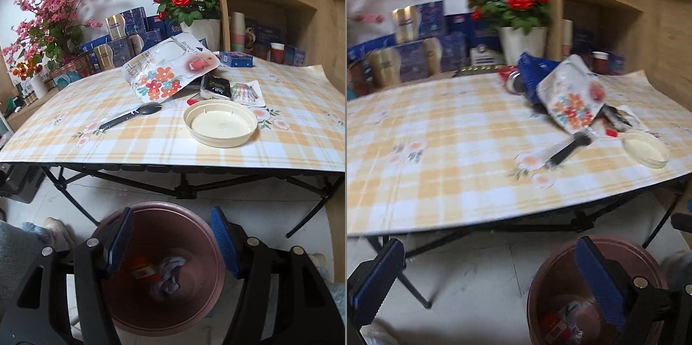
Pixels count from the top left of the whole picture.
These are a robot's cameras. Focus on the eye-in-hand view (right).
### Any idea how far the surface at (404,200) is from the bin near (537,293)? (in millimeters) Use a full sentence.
Taking depth into account, the surface at (404,200) and the bin near (537,293) are 237 mm apart.

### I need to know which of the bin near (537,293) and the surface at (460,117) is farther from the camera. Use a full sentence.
Ranking the bin near (537,293) and the surface at (460,117) by depth, the farther comes out as the surface at (460,117).

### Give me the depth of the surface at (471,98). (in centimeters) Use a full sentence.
The estimated depth of the surface at (471,98) from the camera is 44.6 cm.

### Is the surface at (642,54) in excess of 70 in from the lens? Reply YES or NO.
NO

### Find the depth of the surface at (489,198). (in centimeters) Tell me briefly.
The surface at (489,198) is at a depth of 21.9 cm.

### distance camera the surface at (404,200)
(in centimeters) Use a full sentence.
The camera is separated from the surface at (404,200) by 20.7 cm.

